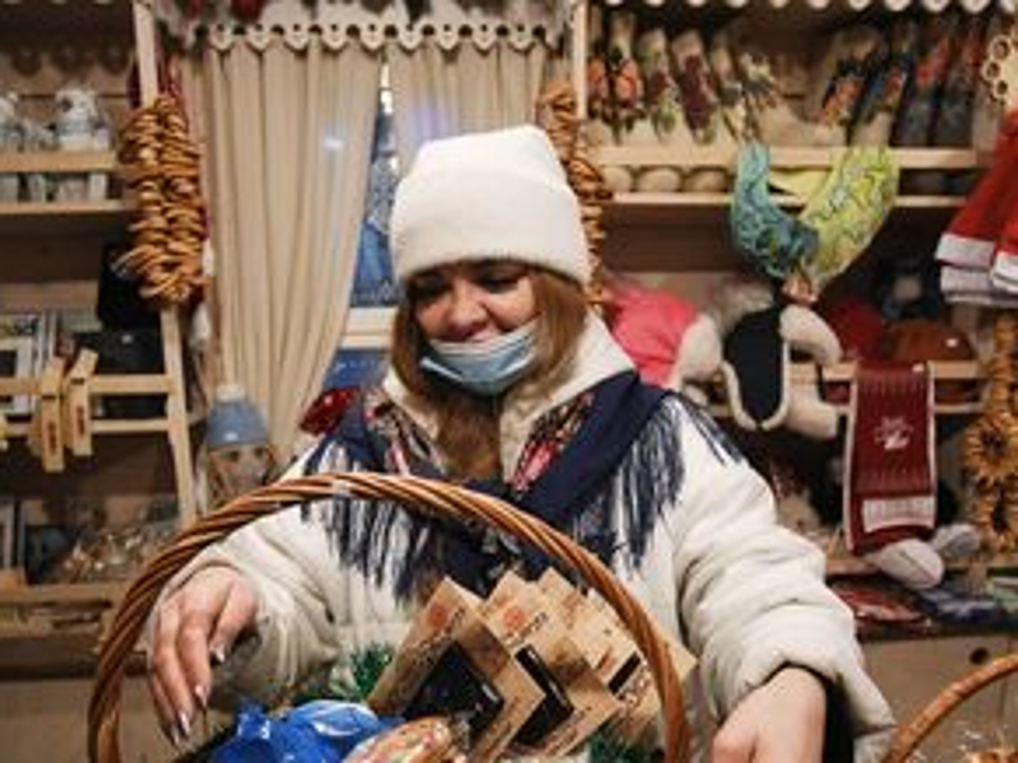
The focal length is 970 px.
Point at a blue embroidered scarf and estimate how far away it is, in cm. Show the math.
Position in the image: (561, 495)
Opposite edges: (309, 512), (729, 449)
Apparent span = sqrt((729 - 309)^2 + (512 - 449)^2) = 425 px
Real span: about 43.7 cm
Distance from the camera = focal length * real span / apparent span = 970 * 43.7 / 425 = 99.7 cm
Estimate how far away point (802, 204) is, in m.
1.67
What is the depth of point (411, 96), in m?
1.87
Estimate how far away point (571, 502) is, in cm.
96.6
